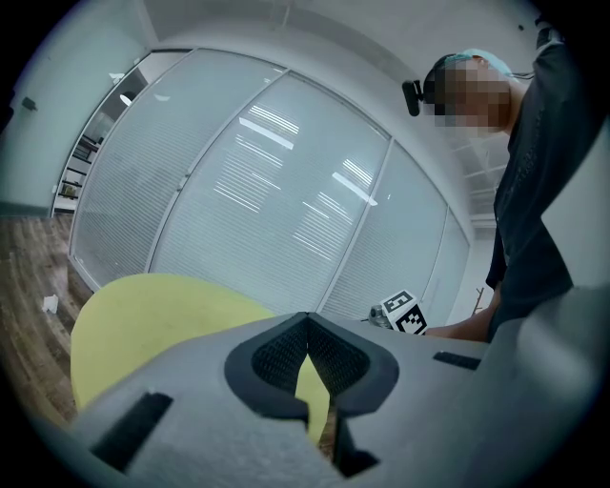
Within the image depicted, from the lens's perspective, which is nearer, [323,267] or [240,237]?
[240,237]

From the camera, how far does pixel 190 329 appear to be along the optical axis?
32.0cm

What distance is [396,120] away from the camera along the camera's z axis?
99.0cm

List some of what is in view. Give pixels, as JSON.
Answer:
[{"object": "worktop", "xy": [143, 315]}]

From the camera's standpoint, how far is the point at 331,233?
2.825 feet

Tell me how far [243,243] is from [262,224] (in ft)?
0.481

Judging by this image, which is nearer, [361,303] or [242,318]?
[242,318]

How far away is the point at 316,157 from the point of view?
822mm

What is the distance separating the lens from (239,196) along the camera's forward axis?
0.725 m

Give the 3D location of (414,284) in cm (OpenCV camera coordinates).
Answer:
(96.4, 37.6, 107.3)

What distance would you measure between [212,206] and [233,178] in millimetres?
190

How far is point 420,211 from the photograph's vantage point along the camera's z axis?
1065 mm

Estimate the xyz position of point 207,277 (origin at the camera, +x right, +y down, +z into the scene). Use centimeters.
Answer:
(-54.4, 19.8, 69.7)

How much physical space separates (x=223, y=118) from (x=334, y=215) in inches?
36.70

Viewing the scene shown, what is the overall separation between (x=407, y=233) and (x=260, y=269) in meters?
1.123

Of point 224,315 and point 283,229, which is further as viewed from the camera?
point 283,229

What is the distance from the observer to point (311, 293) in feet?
2.770

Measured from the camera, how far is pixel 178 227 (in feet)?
2.107
